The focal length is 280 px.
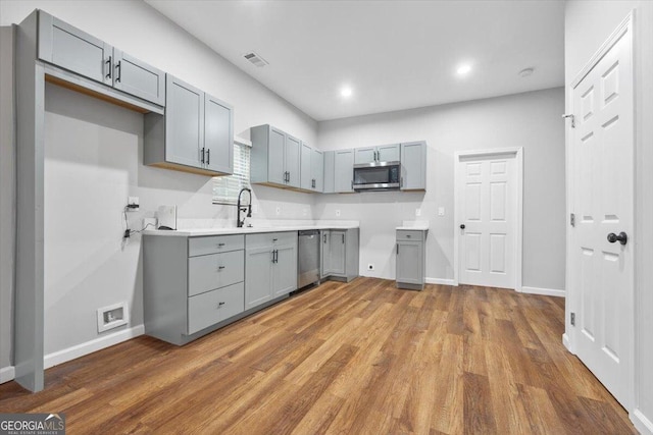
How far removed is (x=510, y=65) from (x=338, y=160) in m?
2.72

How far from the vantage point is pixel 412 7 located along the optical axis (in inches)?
98.9

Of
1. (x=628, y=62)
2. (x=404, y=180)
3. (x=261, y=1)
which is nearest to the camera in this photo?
(x=628, y=62)

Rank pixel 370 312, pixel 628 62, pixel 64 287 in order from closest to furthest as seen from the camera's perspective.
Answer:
1. pixel 628 62
2. pixel 64 287
3. pixel 370 312

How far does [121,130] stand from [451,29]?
324cm

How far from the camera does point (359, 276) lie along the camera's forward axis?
5.03 metres

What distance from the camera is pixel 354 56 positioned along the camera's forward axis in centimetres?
330

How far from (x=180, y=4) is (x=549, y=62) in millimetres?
4121

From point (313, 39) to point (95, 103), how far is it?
2.13 meters

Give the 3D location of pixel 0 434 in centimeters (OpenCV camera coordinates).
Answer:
(-159, 106, 135)

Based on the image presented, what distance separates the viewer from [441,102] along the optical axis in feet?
14.8

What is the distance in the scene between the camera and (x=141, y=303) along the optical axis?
252 centimetres

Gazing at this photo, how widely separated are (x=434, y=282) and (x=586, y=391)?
286cm

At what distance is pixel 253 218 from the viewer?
151 inches

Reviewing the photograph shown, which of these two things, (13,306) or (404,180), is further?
(404,180)

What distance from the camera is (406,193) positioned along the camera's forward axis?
4.75 metres

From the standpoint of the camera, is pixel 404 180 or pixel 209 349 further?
pixel 404 180

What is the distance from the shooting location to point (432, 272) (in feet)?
15.0

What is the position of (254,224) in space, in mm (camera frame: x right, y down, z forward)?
(-998, 99, 3844)

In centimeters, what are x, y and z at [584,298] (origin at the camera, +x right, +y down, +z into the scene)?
(189, 60, 203)

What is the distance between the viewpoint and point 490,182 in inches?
169

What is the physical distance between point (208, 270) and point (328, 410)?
1507 millimetres

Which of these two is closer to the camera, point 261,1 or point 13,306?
point 13,306
